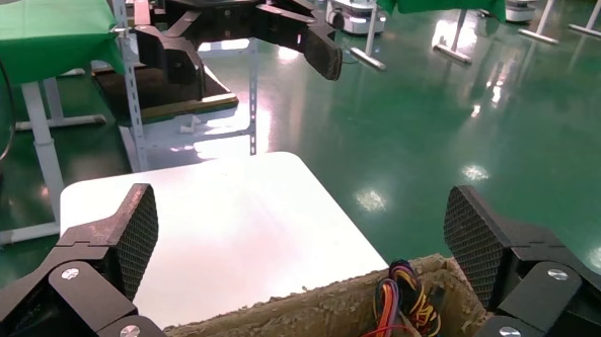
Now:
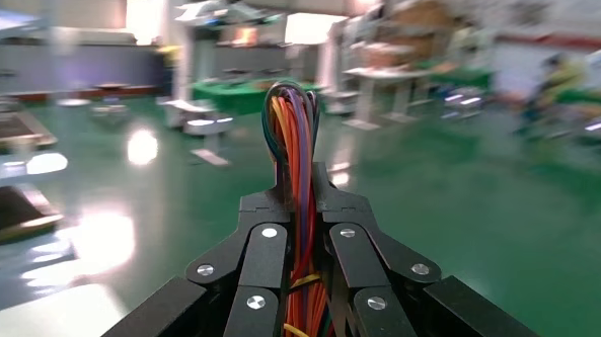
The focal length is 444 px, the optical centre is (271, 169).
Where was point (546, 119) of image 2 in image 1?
out of view
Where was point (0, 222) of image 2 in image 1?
[185, 95]
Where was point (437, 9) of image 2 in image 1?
out of view
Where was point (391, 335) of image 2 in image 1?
on the gripper
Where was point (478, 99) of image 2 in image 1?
out of view
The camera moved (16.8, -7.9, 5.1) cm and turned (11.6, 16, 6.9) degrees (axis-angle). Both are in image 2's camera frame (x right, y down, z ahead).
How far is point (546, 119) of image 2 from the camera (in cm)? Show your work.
Same point in image 1: out of view, so can't triangulate
Estimated depth: about 456.0 cm
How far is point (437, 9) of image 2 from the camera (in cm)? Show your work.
Same point in image 1: out of view, so can't triangulate
Estimated depth: about 479.4 cm
